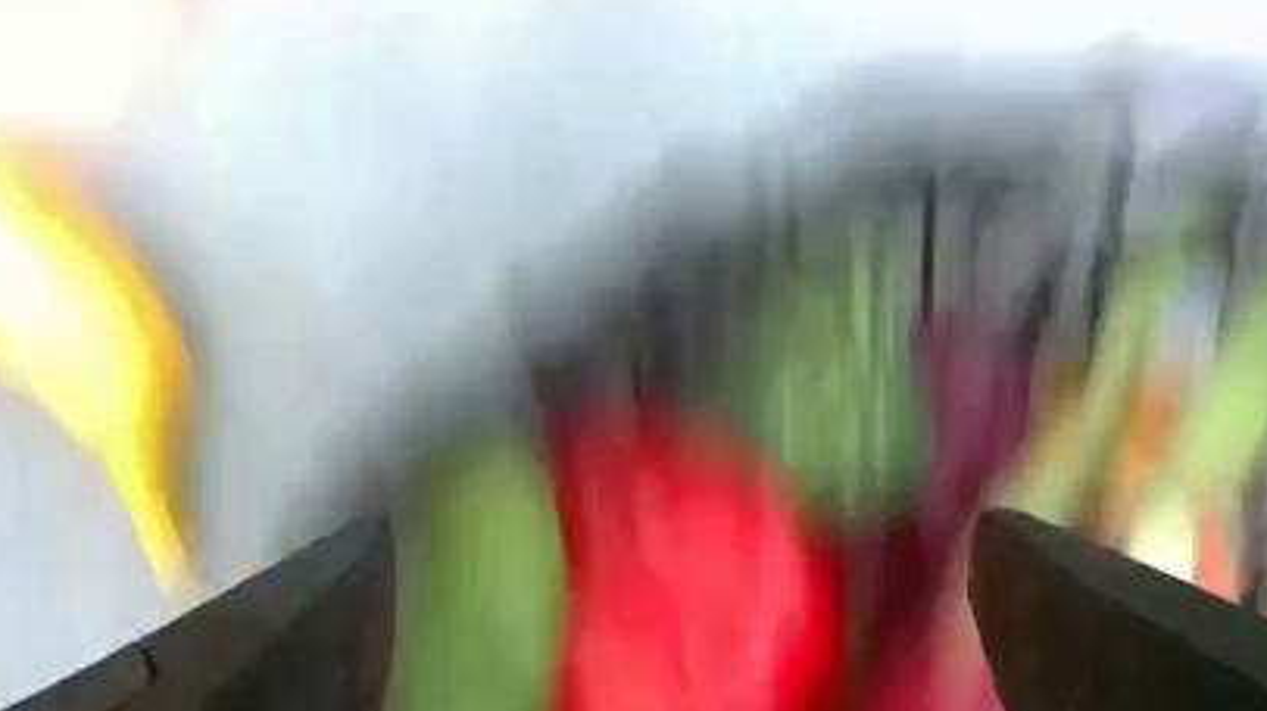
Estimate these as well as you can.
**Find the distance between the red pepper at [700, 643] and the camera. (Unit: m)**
0.195

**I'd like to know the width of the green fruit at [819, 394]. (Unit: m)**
0.040

